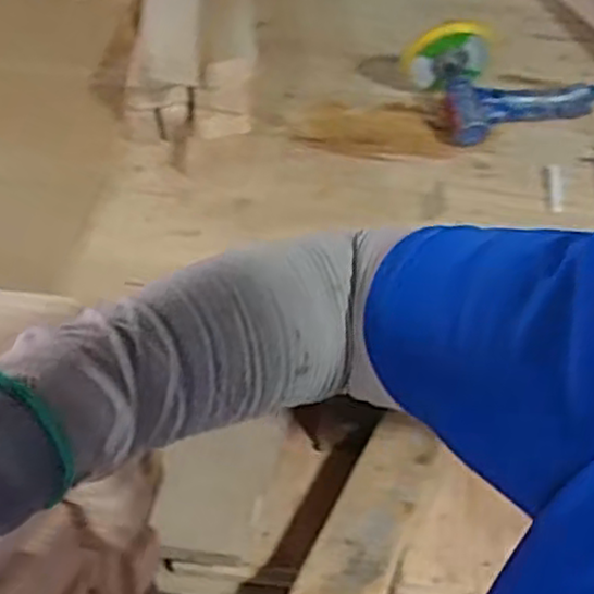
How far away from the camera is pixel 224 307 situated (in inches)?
12.87

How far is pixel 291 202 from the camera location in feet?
3.267

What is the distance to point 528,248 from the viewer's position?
32.1 cm

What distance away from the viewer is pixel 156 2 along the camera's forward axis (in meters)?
1.278

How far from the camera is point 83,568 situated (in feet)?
1.787

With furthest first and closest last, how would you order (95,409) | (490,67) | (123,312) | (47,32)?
(490,67), (47,32), (123,312), (95,409)

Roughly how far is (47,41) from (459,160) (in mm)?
551

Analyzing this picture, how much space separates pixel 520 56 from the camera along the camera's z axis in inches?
50.47

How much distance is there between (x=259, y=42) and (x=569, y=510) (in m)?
1.126

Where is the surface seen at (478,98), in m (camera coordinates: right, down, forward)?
(0.231, -0.253, 1.080)

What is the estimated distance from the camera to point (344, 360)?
369mm

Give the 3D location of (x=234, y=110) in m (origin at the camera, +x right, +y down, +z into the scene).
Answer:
(-0.073, -0.219, 1.004)

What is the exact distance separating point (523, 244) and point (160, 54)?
65.9cm

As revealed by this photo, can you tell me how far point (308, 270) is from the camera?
14.14 inches

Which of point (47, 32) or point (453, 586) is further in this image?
point (453, 586)

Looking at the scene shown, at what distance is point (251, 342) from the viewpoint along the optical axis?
1.088 feet

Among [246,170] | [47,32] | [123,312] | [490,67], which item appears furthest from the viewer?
[490,67]

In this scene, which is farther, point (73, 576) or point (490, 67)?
point (490, 67)

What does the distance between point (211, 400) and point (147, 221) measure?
2.088 ft

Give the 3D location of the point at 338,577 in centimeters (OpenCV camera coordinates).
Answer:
(5.6, 37.7, 113.0)

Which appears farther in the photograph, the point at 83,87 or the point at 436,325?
the point at 83,87

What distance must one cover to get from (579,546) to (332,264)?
0.155 metres

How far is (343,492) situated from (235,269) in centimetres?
93.1
